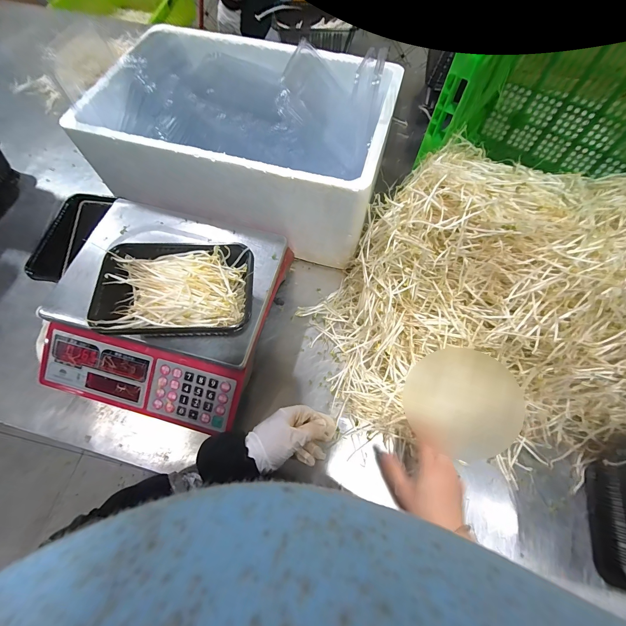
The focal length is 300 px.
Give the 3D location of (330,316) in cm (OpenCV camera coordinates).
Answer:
(3.0, 0.7, 52.2)

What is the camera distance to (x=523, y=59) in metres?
0.589

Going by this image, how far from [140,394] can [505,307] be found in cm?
52.8

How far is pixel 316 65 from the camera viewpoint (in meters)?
0.527

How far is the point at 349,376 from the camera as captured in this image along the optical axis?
482 millimetres

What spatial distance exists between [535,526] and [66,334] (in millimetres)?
709

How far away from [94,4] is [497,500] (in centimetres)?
195.6

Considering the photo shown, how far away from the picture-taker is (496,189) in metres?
0.410

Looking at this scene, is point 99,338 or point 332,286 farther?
point 332,286

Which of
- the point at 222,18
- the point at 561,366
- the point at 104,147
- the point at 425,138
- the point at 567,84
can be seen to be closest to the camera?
the point at 561,366

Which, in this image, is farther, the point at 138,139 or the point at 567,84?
the point at 567,84

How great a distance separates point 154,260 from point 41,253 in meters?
0.286

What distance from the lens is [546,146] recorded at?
26.35 inches

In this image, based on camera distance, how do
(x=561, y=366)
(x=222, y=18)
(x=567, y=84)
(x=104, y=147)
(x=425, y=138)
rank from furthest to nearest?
(x=222, y=18) > (x=567, y=84) > (x=425, y=138) > (x=104, y=147) > (x=561, y=366)

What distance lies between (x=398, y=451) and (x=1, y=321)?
0.708 meters

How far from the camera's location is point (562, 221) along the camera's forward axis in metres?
0.393

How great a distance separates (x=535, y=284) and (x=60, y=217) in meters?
0.771

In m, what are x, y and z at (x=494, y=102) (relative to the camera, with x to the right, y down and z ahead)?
(0.395, -0.459, 0.659)

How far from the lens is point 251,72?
22.32 inches

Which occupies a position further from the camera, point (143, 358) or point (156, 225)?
point (156, 225)

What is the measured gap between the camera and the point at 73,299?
43.5 cm

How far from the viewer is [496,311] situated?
0.441m

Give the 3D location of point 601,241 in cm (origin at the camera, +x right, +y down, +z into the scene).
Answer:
(35.9, -8.8, 37.6)
